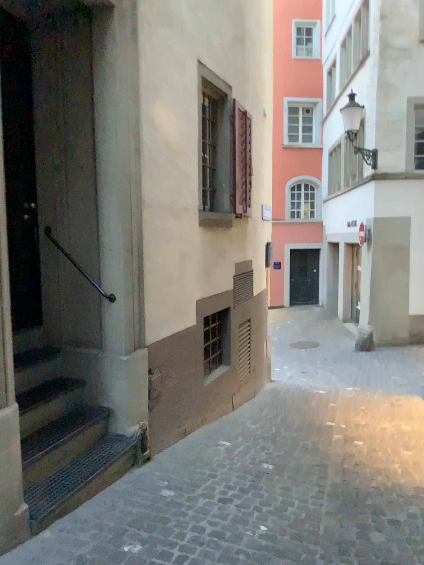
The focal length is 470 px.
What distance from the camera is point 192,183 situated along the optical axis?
434cm

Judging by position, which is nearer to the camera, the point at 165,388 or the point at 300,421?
the point at 165,388

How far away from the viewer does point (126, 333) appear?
10.8 ft

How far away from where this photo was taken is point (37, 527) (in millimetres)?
2398

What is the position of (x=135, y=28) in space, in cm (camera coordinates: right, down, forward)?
(-51, -166, 313)

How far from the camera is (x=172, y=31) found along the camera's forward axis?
386cm

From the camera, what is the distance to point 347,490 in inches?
127

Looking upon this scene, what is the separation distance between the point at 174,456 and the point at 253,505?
0.86 meters

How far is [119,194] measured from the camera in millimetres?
3188

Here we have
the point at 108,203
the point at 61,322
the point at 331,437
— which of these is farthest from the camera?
the point at 331,437

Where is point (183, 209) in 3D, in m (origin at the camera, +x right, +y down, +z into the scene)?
(-0.25, -0.59, 4.14)

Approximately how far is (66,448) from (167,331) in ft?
4.19

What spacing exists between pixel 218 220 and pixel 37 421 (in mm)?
2726

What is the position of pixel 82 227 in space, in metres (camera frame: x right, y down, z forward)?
(-0.94, -0.36, 3.40)

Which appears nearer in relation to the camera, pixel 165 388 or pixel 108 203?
pixel 108 203

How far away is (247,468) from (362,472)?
888 millimetres

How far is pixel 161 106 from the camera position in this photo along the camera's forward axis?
12.2ft

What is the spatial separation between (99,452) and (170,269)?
60.0 inches

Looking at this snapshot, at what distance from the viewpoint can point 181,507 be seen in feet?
9.10

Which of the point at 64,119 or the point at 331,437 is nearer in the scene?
the point at 64,119

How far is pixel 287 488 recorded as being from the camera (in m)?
3.19

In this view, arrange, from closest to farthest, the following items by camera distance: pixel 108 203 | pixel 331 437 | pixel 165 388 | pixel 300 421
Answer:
pixel 108 203
pixel 165 388
pixel 331 437
pixel 300 421

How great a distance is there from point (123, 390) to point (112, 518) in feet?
2.99
